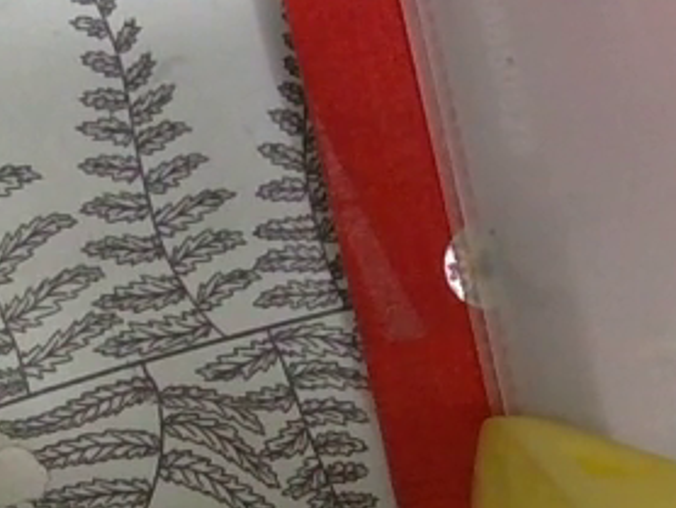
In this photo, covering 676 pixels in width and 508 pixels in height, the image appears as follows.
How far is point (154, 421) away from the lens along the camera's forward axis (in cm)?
9.8

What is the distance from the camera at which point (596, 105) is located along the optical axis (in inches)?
4.03

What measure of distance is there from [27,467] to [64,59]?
0.042 m

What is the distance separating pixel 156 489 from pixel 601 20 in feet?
0.218

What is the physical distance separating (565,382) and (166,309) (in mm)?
42

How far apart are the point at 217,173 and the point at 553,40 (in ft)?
0.123

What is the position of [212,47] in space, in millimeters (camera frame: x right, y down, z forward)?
(-13, -22, 98)

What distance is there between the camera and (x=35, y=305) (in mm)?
96

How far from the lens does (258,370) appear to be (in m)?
0.100

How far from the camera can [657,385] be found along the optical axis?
0.106 m

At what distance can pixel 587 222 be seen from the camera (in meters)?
0.103

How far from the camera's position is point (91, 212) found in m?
0.097

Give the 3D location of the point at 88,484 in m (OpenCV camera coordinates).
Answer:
(-0.025, 0.023, 0.097)

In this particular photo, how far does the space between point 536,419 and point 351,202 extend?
0.027 m

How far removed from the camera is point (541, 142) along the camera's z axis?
0.333 ft

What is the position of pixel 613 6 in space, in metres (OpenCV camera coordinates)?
(0.028, -0.026, 0.102)

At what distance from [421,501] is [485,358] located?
1.6cm

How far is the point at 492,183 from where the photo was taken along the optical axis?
101 mm
